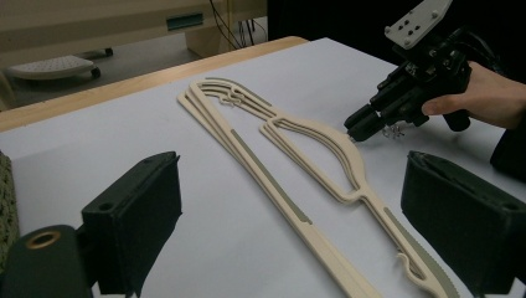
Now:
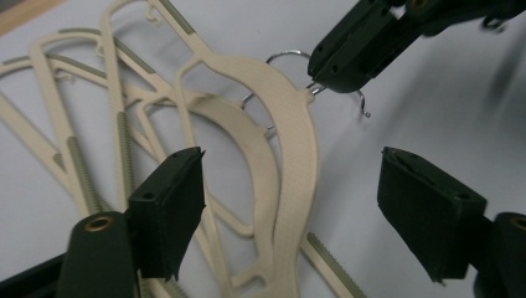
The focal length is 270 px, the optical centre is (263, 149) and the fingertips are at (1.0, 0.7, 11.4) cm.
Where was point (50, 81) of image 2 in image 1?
[206, 101]
